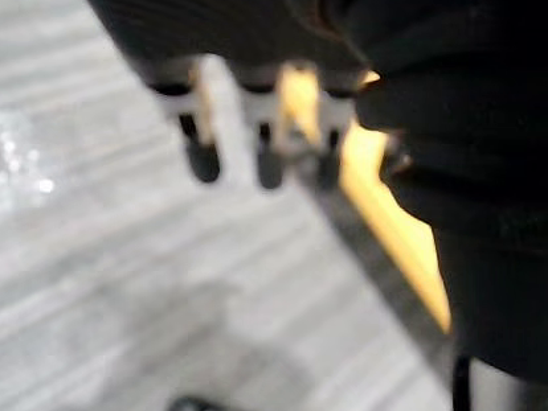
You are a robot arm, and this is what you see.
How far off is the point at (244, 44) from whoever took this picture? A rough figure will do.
10 cm
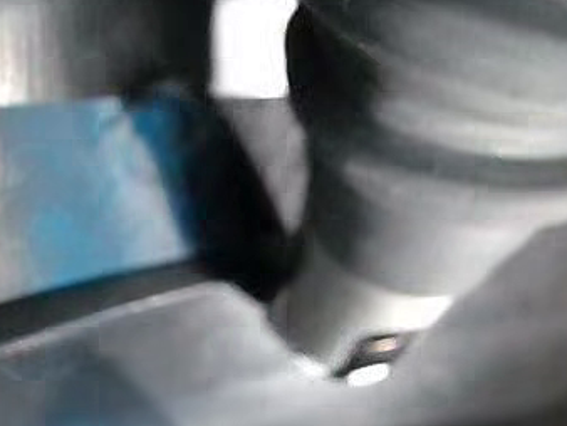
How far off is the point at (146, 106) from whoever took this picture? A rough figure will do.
10 cm
